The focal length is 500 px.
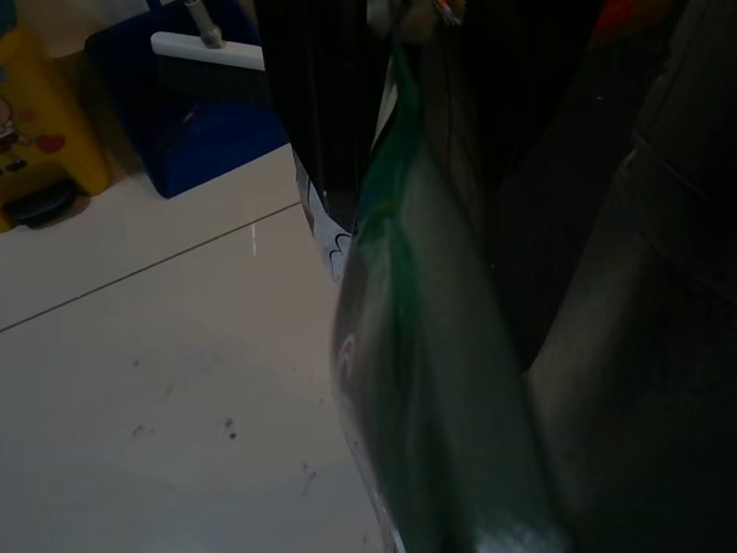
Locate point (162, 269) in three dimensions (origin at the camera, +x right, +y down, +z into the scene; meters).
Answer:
(-0.283, -0.010, 0.674)

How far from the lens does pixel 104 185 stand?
29.38 inches

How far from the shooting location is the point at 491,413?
67 millimetres

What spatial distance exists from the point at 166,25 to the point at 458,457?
90.8 cm

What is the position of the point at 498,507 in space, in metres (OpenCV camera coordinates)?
(0.017, 0.030, 0.063)

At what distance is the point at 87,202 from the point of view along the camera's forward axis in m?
0.740

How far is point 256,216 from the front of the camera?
28.08 inches

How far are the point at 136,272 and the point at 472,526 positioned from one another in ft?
2.295

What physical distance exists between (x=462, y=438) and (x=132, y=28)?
91.2 centimetres

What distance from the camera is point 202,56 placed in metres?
0.782

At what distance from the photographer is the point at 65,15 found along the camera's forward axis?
0.772 m

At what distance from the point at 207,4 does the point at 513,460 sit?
0.916 metres

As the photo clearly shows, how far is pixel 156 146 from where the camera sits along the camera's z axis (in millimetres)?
784

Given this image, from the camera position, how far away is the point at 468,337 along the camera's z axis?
0.229 feet

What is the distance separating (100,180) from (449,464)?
809 millimetres

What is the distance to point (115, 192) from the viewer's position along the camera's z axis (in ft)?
2.455

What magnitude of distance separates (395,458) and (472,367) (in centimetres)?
1.7

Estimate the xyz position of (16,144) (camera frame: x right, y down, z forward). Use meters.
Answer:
(-0.449, -0.169, 0.619)
